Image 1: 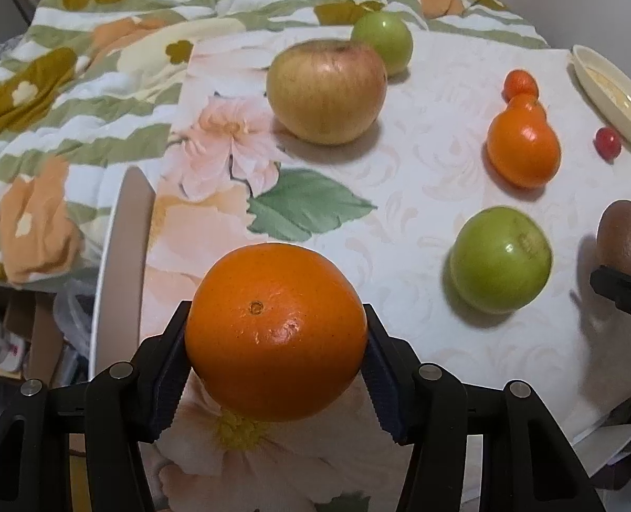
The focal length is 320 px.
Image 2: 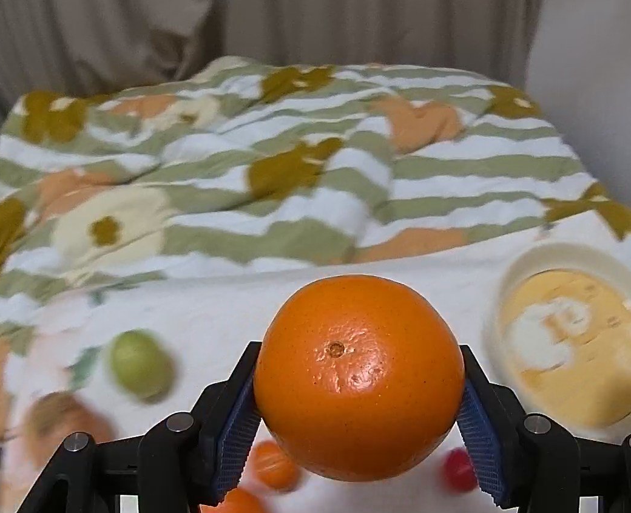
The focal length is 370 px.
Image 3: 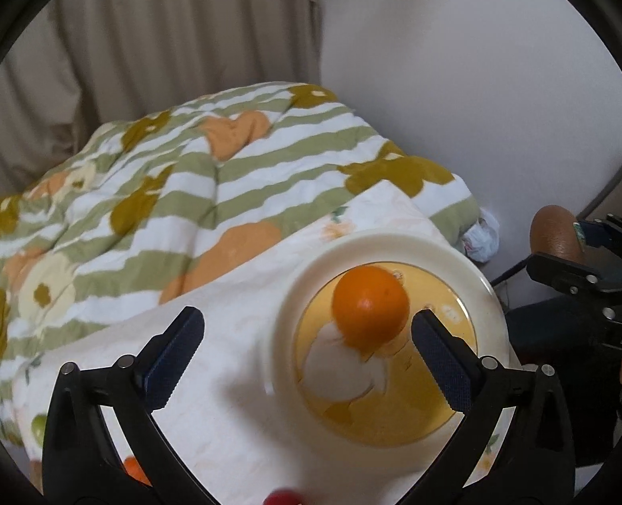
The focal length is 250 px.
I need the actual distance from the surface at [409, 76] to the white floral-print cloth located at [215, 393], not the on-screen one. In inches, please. 34.5
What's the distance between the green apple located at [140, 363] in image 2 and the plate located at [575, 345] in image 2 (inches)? 14.0
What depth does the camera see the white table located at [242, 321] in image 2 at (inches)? 12.5
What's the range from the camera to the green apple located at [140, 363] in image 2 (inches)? 9.8
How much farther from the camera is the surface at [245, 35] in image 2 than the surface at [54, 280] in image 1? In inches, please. 27.9
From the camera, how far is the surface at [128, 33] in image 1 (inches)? 20.8
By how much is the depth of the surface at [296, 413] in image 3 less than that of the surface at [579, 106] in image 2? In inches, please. 27.6
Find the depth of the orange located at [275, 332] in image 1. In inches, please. 3.2
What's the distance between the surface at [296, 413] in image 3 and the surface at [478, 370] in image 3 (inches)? 4.8
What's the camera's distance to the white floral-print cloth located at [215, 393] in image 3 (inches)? 6.4
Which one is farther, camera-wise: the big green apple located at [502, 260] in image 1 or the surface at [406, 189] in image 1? surface at [406, 189] in image 1
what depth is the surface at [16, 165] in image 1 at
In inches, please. 16.0
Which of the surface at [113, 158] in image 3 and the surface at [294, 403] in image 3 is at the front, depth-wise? surface at [294, 403] in image 3
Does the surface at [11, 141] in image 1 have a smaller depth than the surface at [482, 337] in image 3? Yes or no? no
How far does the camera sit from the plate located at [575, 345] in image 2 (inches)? 10.2
